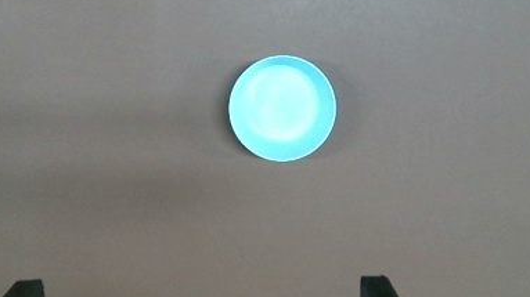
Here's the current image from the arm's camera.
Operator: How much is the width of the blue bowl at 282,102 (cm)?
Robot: 12.2 cm.
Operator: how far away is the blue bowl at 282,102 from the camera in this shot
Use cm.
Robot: 63.8 cm.
